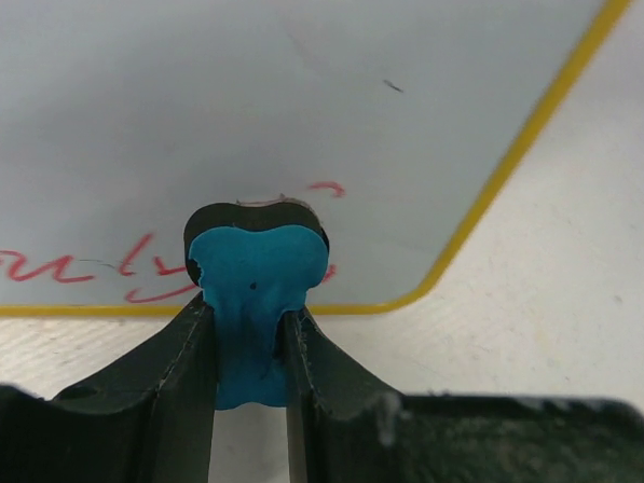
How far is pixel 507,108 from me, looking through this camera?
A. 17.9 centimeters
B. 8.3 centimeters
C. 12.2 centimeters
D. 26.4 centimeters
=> C
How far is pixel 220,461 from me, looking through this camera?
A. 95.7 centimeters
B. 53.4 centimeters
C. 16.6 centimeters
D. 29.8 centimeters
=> C
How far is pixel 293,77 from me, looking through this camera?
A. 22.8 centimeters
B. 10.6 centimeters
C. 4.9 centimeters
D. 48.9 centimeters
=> B
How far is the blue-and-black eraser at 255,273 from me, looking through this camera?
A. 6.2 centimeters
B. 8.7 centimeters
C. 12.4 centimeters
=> C
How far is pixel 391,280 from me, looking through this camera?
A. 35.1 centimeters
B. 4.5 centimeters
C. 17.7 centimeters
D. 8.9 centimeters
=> C
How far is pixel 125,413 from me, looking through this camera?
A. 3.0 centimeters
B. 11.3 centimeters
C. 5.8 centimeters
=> C
